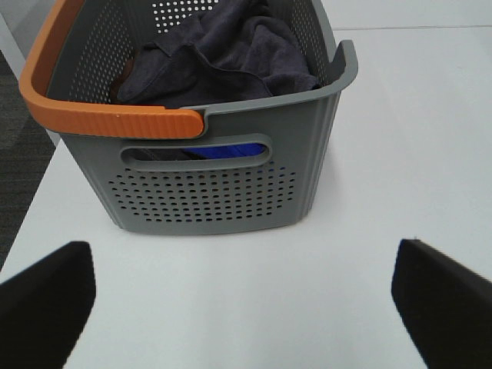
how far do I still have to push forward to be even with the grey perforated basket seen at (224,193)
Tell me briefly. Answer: 0.220 m more.
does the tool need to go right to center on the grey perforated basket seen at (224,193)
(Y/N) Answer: N
